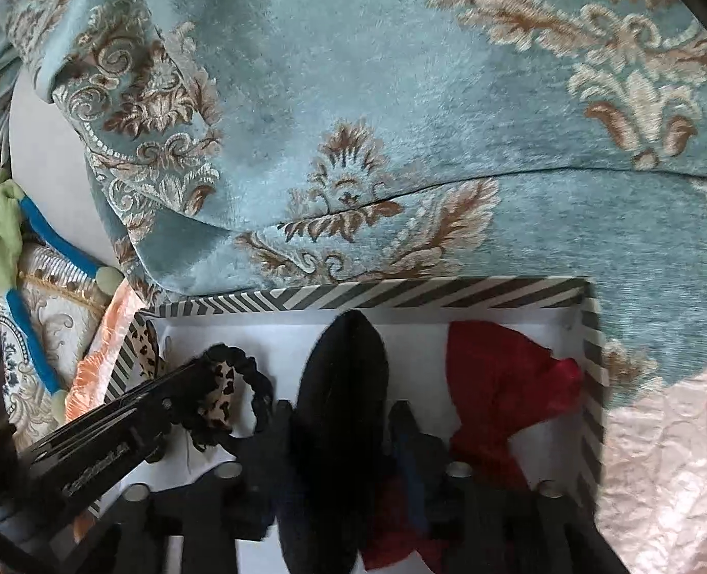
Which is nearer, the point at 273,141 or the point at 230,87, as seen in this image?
the point at 230,87

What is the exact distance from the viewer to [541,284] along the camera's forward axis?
0.099 metres

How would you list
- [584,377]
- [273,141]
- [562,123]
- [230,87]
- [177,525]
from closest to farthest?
[177,525]
[584,377]
[562,123]
[230,87]
[273,141]

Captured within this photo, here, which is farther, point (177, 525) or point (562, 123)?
point (562, 123)

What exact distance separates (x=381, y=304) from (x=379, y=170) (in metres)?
0.075

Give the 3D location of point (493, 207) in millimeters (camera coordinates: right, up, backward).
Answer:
(67, 40, -139)

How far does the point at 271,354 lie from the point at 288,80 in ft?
0.542

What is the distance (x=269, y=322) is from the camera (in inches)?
7.43

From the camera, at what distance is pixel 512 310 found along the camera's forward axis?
0.116m

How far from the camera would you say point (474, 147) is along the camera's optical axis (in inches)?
5.29

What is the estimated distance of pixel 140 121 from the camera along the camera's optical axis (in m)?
0.191

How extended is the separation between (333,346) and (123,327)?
1.207 ft

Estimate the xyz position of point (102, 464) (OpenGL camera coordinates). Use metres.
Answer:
(-0.082, -0.055, -0.066)

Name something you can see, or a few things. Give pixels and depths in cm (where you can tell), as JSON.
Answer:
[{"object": "green cloth", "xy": [1, 222]}, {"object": "red bow", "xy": [503, 376], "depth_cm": 10.3}]

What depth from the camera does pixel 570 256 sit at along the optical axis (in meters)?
0.121

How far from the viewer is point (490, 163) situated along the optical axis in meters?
0.135

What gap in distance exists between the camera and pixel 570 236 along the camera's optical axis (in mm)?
121

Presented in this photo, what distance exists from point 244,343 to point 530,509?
0.185 m
